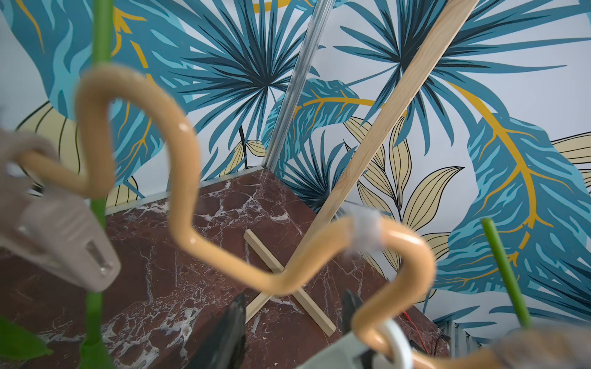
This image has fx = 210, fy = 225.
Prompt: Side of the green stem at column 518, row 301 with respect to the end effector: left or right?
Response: Right.

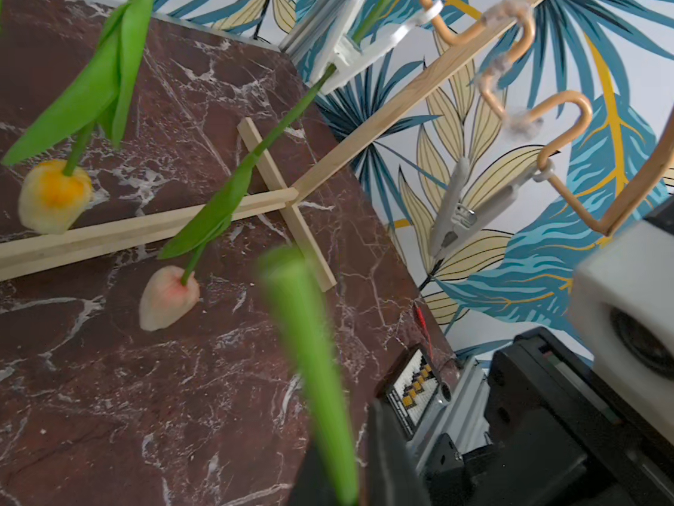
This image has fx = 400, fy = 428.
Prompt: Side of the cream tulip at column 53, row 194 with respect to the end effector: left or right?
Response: Left.

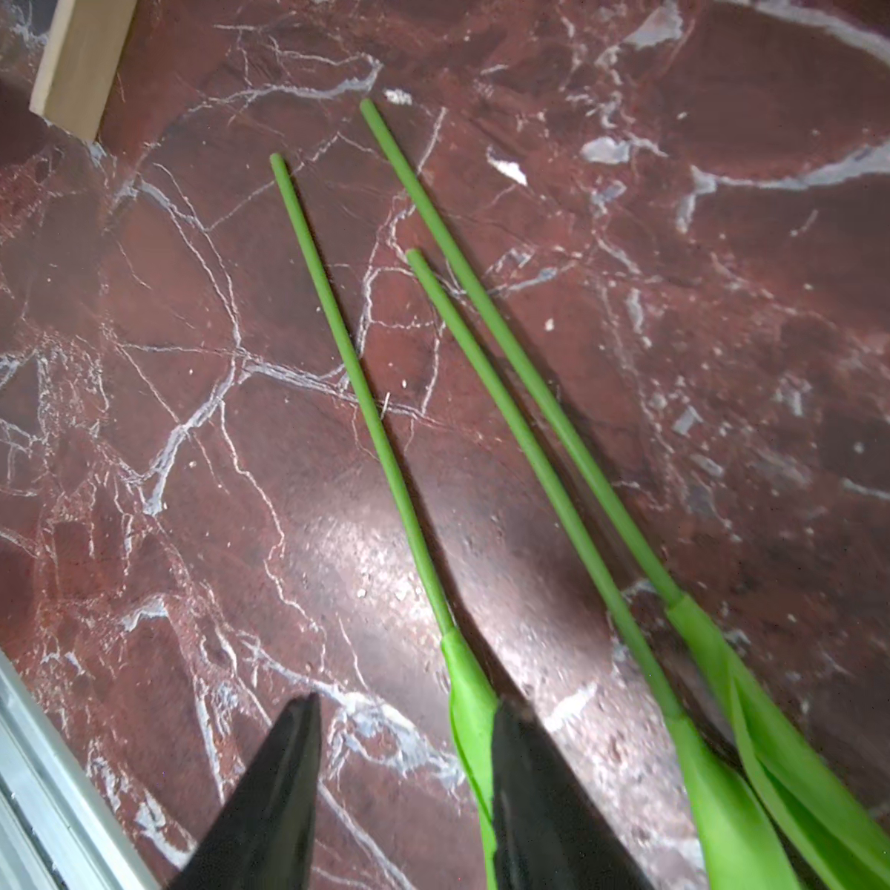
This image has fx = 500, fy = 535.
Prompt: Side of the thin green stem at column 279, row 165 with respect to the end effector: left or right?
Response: Left.

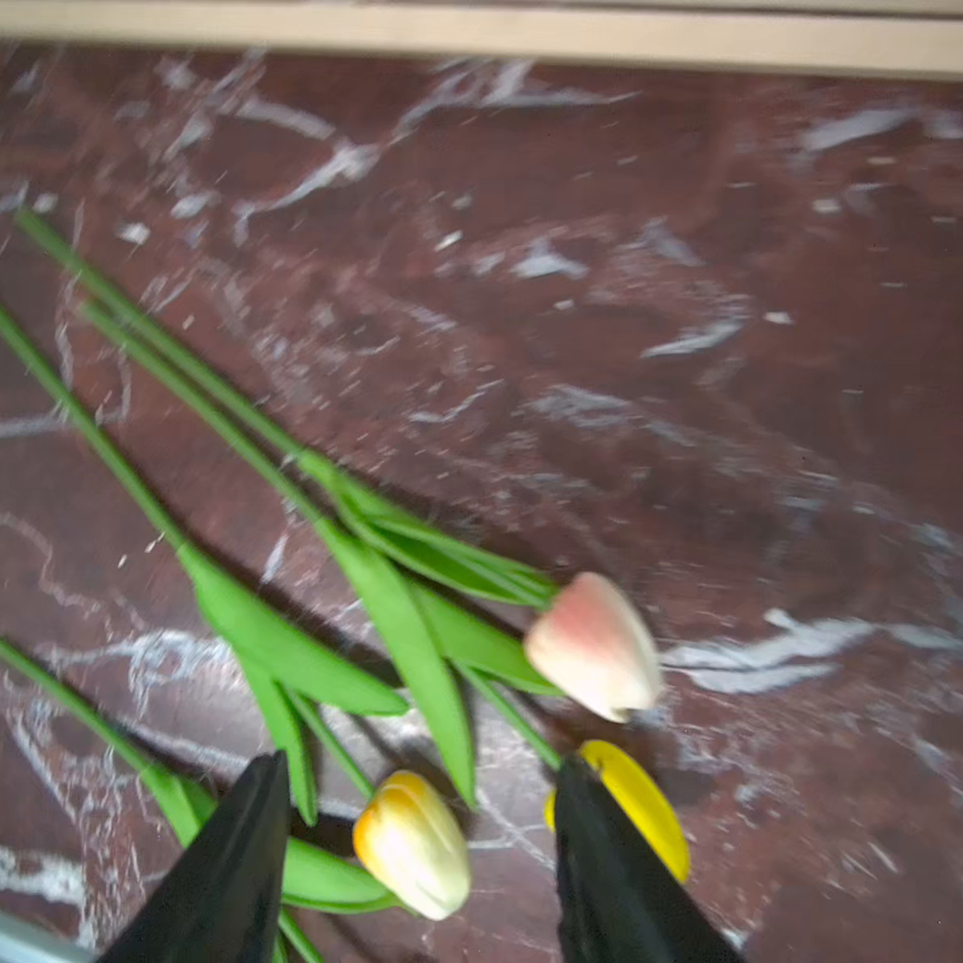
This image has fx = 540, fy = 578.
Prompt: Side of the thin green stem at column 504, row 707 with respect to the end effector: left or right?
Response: Right.

